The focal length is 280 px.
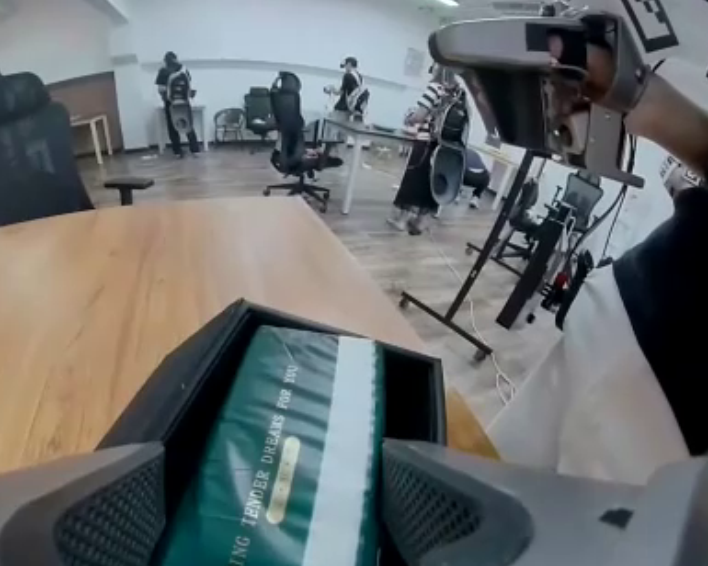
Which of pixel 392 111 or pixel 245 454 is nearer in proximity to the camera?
pixel 245 454

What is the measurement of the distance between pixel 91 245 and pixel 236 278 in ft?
0.84

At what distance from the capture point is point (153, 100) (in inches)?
129.58

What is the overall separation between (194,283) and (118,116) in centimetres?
530.9

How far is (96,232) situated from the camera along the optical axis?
0.33 m

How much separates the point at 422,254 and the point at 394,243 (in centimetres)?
24.6

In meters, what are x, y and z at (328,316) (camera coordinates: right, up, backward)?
(-0.028, -0.038, -0.307)

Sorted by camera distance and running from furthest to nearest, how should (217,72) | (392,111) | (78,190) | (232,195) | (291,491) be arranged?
(392,111) > (217,72) > (232,195) > (78,190) > (291,491)

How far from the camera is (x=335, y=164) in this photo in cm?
256.2

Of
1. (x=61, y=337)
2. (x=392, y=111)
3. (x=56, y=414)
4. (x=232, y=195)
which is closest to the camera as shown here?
(x=56, y=414)

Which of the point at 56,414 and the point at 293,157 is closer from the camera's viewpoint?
the point at 56,414

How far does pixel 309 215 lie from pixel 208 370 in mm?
450

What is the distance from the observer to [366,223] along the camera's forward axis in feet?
8.71

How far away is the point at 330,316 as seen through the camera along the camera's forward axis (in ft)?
1.01

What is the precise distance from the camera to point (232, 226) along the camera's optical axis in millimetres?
430

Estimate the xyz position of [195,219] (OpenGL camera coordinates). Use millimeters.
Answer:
(-267, 118, -427)

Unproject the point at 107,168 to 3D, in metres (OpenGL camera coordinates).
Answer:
(-3.359, 1.800, -2.861)

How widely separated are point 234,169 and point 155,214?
11.378ft

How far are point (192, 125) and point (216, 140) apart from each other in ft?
2.91

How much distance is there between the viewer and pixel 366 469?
0.265 feet

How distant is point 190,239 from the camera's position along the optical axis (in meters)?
0.37

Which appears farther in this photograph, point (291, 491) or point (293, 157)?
point (293, 157)

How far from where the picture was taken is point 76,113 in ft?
8.83
